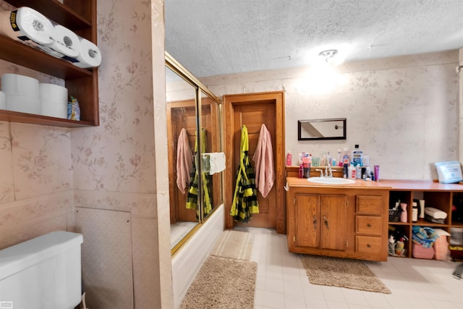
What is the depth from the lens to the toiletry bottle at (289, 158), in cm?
238.9
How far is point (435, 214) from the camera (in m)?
1.82
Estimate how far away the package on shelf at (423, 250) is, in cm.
183.9
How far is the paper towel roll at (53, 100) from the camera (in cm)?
79.1
